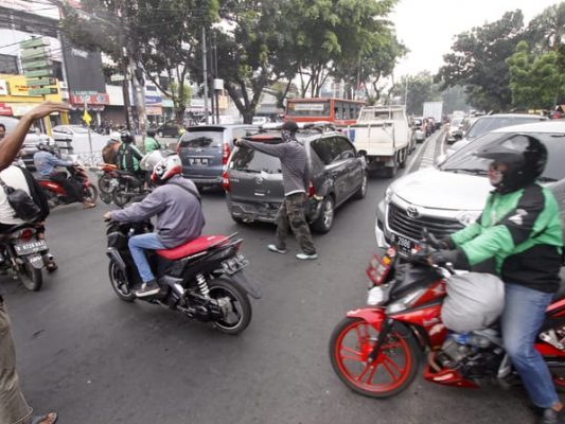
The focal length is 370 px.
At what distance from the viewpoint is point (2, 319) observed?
214 cm

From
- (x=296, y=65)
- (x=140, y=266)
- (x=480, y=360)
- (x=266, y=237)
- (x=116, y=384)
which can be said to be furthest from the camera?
(x=296, y=65)

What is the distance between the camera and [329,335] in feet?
11.3

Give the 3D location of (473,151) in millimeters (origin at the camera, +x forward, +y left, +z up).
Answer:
(5085, -2544, 816)

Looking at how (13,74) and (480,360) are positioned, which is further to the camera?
(13,74)

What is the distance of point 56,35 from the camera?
20217mm

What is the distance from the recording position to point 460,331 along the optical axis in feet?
7.58

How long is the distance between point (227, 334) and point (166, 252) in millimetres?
938

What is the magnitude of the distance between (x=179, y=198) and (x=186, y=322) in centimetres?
127

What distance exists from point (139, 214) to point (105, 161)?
6589 mm

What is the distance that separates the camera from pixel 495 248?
6.84 feet

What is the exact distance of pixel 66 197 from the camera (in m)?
7.80

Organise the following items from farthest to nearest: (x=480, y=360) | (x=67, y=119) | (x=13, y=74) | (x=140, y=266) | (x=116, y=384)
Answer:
(x=67, y=119), (x=13, y=74), (x=140, y=266), (x=116, y=384), (x=480, y=360)

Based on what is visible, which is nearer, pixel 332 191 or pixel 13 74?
pixel 332 191

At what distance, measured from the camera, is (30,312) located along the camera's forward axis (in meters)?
3.86

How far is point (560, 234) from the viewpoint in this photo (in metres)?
2.14

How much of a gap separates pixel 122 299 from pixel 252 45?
18.0m

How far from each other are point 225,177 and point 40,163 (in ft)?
13.4

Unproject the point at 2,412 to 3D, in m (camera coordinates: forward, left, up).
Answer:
(2.13, 1.65, -1.18)

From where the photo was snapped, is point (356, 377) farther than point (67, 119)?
No

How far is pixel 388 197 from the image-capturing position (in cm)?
457

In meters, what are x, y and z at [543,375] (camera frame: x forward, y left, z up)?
(2.23, -1.51, -0.95)

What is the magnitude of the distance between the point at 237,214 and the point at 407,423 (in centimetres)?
439
